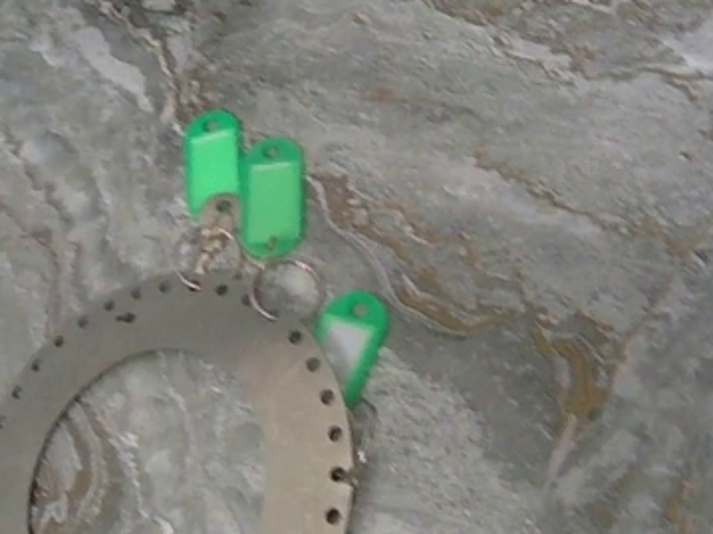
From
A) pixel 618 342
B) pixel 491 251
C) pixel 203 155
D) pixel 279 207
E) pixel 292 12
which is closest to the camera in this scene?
pixel 618 342

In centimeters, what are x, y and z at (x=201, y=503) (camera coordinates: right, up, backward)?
(-4.7, -7.2, -23.1)

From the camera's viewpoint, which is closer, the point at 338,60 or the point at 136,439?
the point at 136,439

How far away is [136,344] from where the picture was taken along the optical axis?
26.1 centimetres

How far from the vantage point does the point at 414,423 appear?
0.222 metres

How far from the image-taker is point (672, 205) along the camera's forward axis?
0.228m

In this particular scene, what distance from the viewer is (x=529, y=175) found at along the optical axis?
0.809ft

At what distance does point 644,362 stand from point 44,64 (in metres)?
0.280

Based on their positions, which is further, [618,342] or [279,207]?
[279,207]

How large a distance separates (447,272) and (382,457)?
60 millimetres

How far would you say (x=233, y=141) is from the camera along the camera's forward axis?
0.942 ft

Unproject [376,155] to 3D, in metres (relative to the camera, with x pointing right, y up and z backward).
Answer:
(0.007, 0.038, -0.268)

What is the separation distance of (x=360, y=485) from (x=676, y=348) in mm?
95

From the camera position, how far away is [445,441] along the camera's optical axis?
0.217 metres

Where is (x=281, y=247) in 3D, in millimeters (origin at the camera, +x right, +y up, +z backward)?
(-25, 6, -261)

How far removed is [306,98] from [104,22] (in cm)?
11.8

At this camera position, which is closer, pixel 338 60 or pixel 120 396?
pixel 120 396

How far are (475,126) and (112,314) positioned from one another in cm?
14.1

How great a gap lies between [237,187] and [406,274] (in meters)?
0.074

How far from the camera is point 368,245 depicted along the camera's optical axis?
0.253 meters

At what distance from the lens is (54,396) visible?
263mm

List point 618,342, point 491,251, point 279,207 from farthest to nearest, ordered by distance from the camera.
1. point 279,207
2. point 491,251
3. point 618,342

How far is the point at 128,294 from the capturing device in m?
0.270
